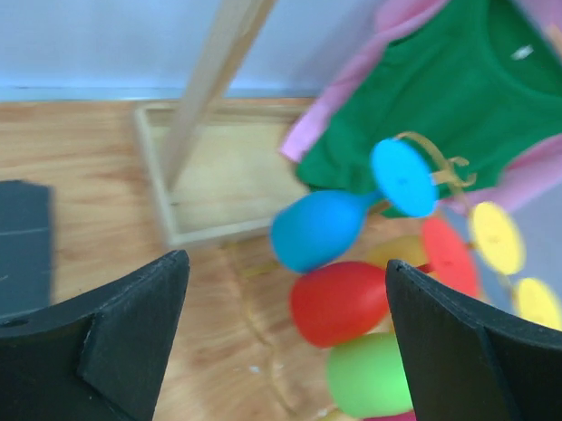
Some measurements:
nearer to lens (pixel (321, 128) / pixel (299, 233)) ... pixel (299, 233)
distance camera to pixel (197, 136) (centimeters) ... 42.2
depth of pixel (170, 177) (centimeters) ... 50.7
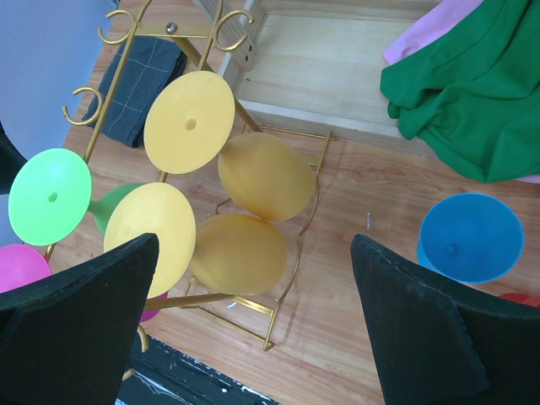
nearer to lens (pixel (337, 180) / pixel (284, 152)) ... pixel (284, 152)
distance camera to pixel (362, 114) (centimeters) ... 53.0
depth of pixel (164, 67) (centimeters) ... 68.0
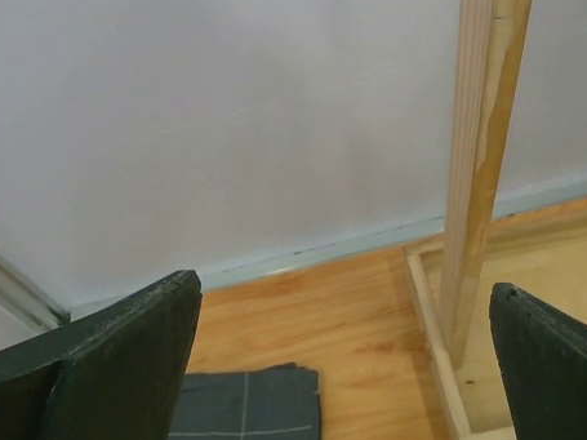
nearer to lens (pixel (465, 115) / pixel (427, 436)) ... pixel (465, 115)
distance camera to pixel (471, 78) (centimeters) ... 25.7
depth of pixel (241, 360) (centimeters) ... 60.0
